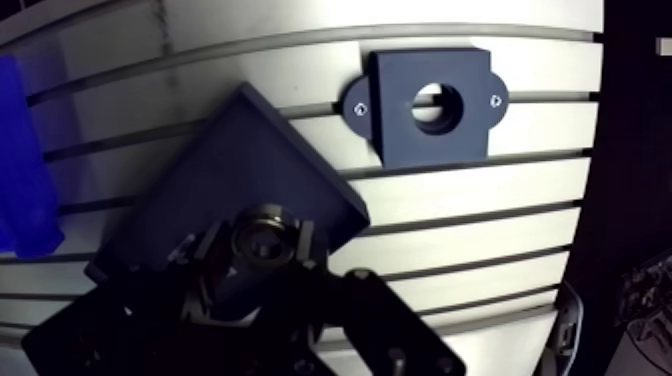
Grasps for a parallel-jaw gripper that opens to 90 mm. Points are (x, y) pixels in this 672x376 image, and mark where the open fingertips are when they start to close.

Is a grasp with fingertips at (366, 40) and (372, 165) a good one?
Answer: Yes

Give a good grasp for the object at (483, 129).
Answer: [[367, 163], [388, 35]]

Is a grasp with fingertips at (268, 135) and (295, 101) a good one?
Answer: Yes

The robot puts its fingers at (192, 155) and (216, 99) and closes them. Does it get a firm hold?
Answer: No

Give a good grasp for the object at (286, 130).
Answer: [[183, 104], [223, 151]]

